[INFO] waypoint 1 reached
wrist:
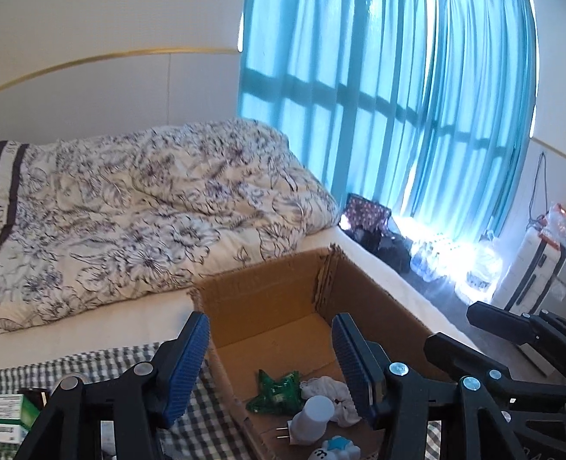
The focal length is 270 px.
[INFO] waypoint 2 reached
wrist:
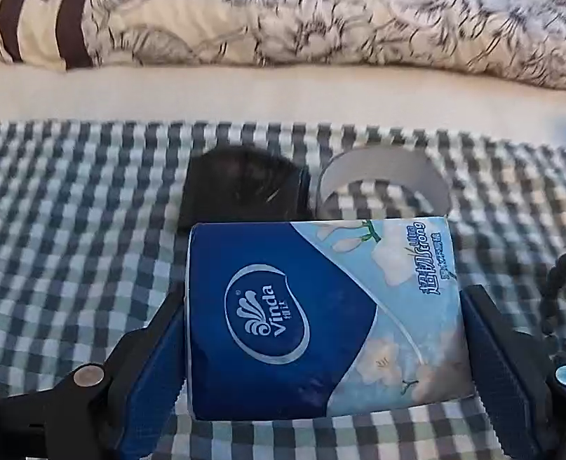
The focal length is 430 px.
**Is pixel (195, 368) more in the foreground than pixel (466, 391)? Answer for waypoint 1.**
Nope.

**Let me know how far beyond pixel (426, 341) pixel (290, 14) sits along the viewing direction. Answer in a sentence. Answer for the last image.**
Relative to the camera, pixel (290, 14) is deeper than pixel (426, 341) by 26.1cm.

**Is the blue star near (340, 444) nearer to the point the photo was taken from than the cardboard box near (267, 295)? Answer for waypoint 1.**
Yep.

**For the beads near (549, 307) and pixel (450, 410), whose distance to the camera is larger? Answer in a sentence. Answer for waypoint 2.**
In terms of distance to the camera, between the beads near (549, 307) and pixel (450, 410) the larger belongs to the beads near (549, 307).

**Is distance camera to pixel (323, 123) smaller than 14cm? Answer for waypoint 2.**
Nope.

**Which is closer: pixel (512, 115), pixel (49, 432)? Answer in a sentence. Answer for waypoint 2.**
Between pixel (512, 115) and pixel (49, 432), the lens is nearest to pixel (49, 432).

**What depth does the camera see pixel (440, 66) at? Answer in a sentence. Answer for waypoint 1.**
From where the picture was taken, pixel (440, 66) is about 160.0cm away.

